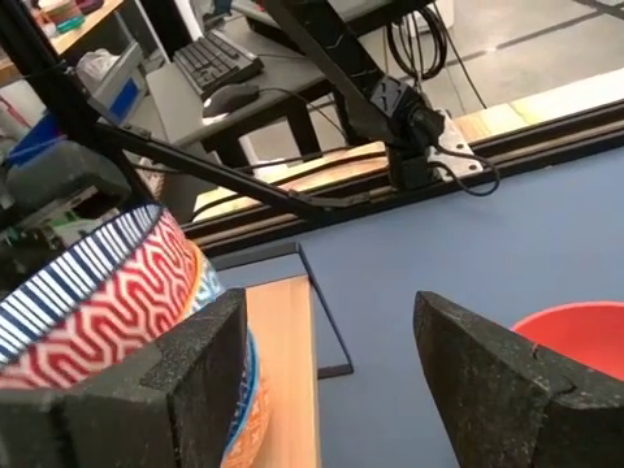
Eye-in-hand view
**how far past point column 99, row 172 is point column 532, row 125, depth-wise
Use centimeters. Leave out the unit.**
39.0

**What's the distance from my viewpoint to point column 269, row 302 in centimeters? Leave out the unit.**
30.0

**What's the depth to point column 211, row 48 in centimeters? Leave out the unit.**
109.0

**How far does the camera sit from point column 580, row 59 in centimeters? Leave out the unit.**
223.4

